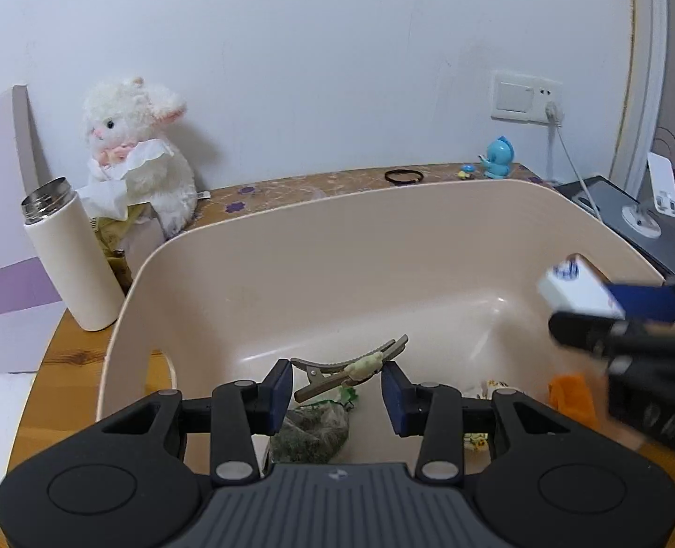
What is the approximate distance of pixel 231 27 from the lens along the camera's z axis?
387 millimetres

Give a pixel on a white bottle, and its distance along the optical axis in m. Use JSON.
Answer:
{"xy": [72, 255], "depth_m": 0.253}

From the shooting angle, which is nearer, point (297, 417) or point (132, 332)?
point (132, 332)

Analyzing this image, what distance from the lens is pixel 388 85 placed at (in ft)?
1.583

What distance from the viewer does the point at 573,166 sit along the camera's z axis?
62.1cm

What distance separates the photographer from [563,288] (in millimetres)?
143

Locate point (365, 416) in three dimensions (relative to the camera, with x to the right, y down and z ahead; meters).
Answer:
(0.019, 0.096, 0.222)

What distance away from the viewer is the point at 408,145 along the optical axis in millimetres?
551

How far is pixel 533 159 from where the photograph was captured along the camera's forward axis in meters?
0.598

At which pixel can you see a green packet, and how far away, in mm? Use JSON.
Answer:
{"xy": [312, 431], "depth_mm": 195}

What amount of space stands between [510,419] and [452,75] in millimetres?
561

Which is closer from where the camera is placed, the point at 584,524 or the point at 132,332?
the point at 584,524

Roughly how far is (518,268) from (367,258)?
0.135 m

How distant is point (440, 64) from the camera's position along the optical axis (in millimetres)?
468

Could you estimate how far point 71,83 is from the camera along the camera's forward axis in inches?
14.35

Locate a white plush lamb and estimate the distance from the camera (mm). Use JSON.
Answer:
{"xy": [136, 152], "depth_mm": 363}

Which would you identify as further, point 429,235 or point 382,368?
point 429,235

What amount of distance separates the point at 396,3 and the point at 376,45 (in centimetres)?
7.7

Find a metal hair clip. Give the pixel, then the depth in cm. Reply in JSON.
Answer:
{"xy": [352, 368], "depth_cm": 13.7}

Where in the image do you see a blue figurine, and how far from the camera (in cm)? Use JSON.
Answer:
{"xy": [497, 159], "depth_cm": 50.3}

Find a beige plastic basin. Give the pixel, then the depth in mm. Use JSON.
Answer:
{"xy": [385, 241], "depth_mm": 248}

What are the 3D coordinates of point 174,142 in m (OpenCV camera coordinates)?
(-0.253, -0.207, 0.476)

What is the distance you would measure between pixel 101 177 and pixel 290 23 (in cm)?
33.1
